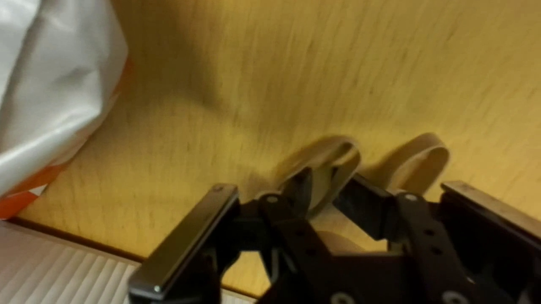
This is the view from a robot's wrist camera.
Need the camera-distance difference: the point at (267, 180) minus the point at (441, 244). approx. 80 millimeters
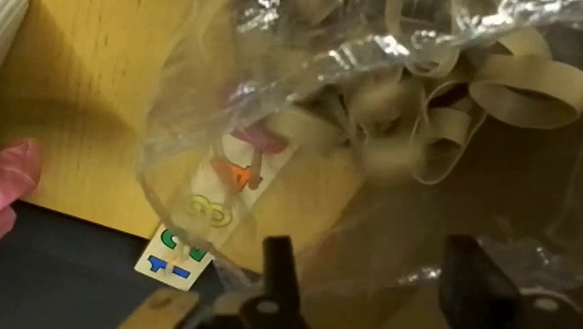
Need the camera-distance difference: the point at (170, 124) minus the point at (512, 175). approx. -91 millimeters
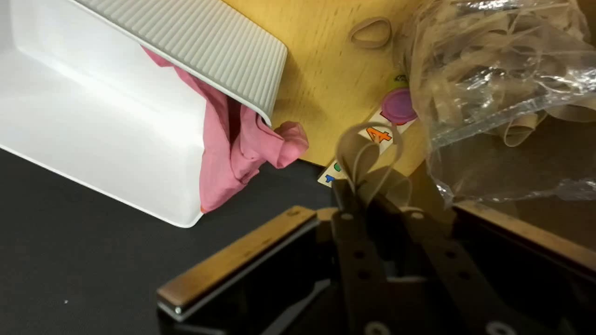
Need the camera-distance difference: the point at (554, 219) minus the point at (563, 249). approx. 192 millimeters
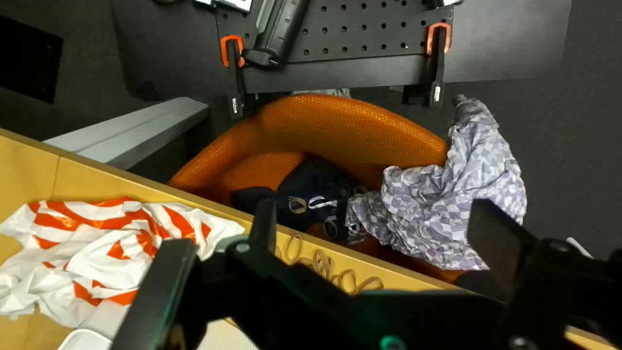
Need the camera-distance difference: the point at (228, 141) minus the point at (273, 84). approx. 145 millimeters
